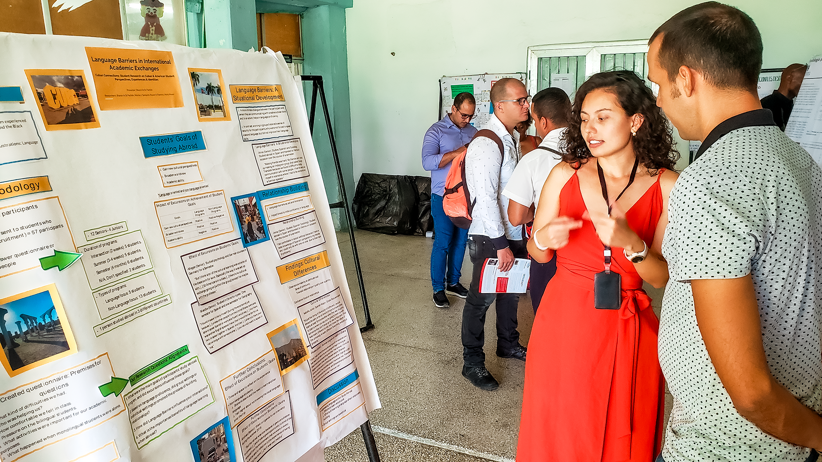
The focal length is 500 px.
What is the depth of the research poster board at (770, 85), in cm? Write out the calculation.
Edges: (769, 69), (762, 98)
Physical span ≈ 26.5 cm
Span in the image = sqrt((769 - 762)^2 + (98 - 69)^2) = 30 px
Depth = focal length * physical span / span in the image = 500 * 26.5 / 30 = 441.7 cm
